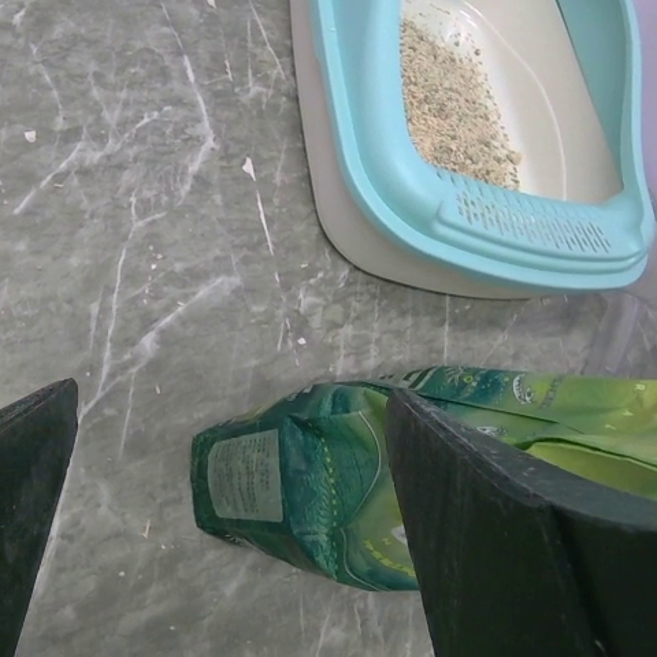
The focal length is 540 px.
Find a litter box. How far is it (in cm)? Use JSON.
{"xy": [419, 225], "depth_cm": 37.6}
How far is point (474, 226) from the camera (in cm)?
38.4
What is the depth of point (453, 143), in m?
0.555
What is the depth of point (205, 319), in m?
0.400
